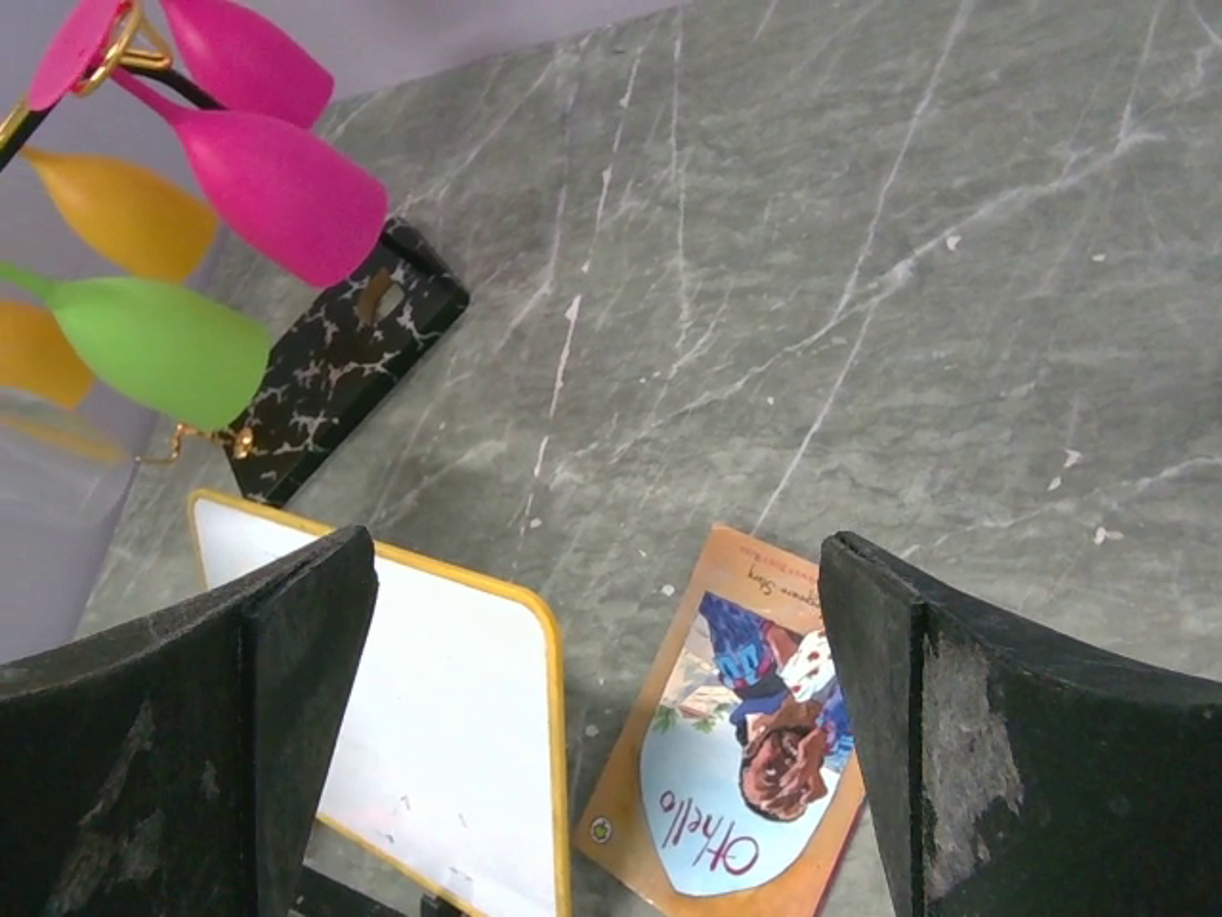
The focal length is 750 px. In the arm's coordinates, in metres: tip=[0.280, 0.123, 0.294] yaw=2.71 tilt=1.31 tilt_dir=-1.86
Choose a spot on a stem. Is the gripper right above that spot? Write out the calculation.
Stem: at (23, 277)
Where the gripper would land: (879, 676)
Error right in the image: about -0.378 m
Error up in the image: about 0.200 m
Image right, in the arm's axes = (cos(yaw), sin(yaw)) = (cos(2.71), sin(2.71)) = (-0.908, 0.418)
Image up, in the arm's axes = (-sin(yaw), cos(yaw)) = (-0.418, -0.908)
Move = error right * image right + error up * image up = -0.378 * (-0.908, 0.418) + 0.200 * (-0.418, -0.908) = (0.260, -0.340) m
New position = tip + move = (0.280, 0.123) + (0.260, -0.340) = (0.540, -0.217) m
Distance to move = sqrt(0.260^2 + (-0.340)^2) = 0.428 m
Lined up (within 0.02 m)? 0.428 >= 0.02, so no
